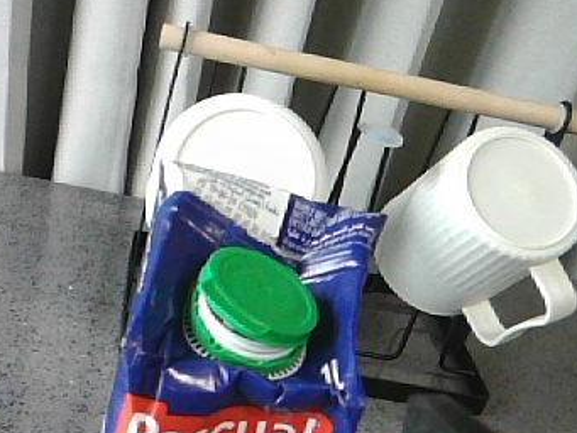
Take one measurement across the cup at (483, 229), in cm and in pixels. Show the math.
True span ≈ 10.0 cm
Edges: (433, 168), (558, 319)
Span in the image = √((558 − 433)² + (319 − 168)²) = 196 px
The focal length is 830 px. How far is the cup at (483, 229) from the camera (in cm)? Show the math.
Distance = focal length × true span / span in the image = 830 × 10.0 / 196 = 42.3 cm
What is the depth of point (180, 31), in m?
0.454
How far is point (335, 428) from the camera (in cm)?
19.2
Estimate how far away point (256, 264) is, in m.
0.204
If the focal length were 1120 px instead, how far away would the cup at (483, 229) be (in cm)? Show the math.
Distance = focal length × true span / span in the image = 1120 × 10.0 / 196 = 57.1 cm
